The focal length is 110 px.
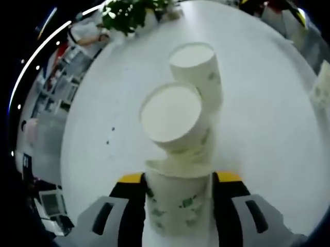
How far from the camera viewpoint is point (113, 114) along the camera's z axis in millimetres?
230

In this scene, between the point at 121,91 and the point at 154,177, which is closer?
the point at 154,177

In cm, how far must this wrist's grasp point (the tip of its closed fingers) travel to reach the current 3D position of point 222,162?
6.4

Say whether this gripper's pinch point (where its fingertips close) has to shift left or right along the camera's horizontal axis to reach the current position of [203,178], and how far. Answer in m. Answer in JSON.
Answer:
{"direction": "right", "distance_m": 0.026}

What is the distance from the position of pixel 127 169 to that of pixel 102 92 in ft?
0.912

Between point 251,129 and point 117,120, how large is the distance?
255 millimetres

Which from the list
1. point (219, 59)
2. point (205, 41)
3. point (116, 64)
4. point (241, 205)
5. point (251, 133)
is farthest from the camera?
point (116, 64)

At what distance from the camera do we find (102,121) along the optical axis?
24.4 centimetres

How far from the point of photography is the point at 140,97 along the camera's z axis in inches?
8.50

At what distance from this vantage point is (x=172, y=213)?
7.9 cm

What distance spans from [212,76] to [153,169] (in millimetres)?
105

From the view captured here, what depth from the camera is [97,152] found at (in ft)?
0.709

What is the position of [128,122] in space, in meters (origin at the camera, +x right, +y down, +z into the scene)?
(-0.096, -0.009, 0.205)

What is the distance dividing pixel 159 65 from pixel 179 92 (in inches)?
7.83

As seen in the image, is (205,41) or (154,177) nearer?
(154,177)

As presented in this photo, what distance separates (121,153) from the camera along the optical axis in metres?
0.187

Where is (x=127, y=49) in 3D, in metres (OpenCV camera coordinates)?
(-0.222, -0.350, 0.371)

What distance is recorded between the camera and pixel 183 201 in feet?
0.252

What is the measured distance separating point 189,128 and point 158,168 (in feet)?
0.156

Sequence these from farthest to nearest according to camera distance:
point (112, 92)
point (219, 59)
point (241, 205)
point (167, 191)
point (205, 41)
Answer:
point (112, 92)
point (205, 41)
point (219, 59)
point (167, 191)
point (241, 205)

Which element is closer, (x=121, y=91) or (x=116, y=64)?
(x=121, y=91)

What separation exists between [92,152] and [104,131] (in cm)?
7.3

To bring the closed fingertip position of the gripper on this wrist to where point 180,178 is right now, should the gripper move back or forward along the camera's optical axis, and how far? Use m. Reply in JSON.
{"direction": "back", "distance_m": 0.047}

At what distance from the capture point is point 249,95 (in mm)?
142

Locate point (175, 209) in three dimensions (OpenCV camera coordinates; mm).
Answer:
(-1, 75, 78)

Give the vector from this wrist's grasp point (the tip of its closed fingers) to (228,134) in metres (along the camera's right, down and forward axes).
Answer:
(0.074, -0.039, 0.013)

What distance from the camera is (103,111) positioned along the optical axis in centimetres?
25.5
